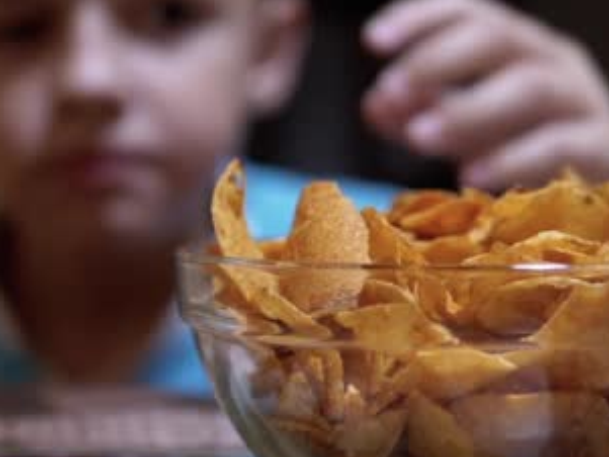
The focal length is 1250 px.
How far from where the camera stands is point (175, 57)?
3.50 ft

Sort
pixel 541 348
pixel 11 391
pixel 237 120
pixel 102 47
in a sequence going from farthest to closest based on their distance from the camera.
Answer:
pixel 237 120
pixel 102 47
pixel 11 391
pixel 541 348

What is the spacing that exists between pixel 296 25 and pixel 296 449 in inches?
37.3

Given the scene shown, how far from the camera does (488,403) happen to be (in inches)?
14.8

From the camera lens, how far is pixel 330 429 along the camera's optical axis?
0.39 meters

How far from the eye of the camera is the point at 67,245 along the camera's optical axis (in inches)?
46.4

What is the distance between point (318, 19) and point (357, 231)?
2.96 m

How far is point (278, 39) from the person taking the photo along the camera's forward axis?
4.25 ft

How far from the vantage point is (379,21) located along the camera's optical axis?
80cm

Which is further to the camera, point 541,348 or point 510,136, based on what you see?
point 510,136

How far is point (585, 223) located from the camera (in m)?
0.43

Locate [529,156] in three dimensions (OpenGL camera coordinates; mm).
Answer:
(151, 48, -831)

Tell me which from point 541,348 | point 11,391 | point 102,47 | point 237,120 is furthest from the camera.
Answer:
point 237,120

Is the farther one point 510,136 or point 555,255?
point 510,136

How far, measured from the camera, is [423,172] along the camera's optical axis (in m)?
3.31

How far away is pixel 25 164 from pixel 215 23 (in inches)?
8.2

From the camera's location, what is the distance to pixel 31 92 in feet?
3.39

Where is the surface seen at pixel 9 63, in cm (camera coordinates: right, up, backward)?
(-24, 14, -105)

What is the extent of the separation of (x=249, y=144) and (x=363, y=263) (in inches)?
120

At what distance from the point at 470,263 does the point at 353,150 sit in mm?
3029

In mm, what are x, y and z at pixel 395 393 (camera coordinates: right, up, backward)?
(28, -50, -379)

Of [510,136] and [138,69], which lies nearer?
[510,136]

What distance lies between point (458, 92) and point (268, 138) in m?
2.56
